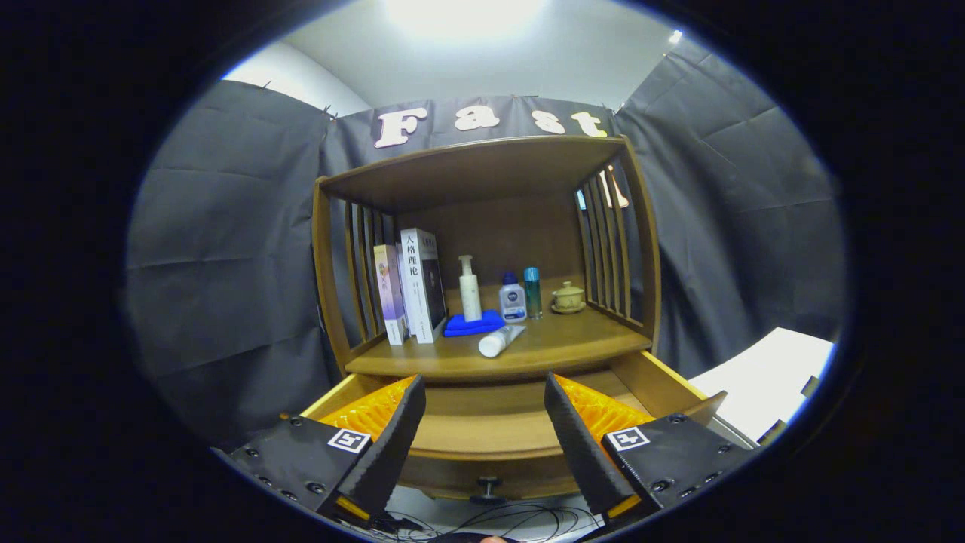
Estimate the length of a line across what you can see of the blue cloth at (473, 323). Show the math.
True size ≈ 12.6 cm
Edges: (446, 327), (502, 319)
Size in pixels = √((502 − 446)² + (327 − 319)²) = 57 px
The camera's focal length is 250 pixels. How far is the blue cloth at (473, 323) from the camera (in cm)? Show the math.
Distance = focal length × true size / size in pixels = 250 × 12.6 / 57 = 55.3 cm
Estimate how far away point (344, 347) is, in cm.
38.8
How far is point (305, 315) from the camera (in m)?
0.756
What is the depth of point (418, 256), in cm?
49.3
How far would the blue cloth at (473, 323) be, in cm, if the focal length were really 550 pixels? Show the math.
Distance = focal length × true size / size in pixels = 550 × 12.6 / 57 = 121.6 cm
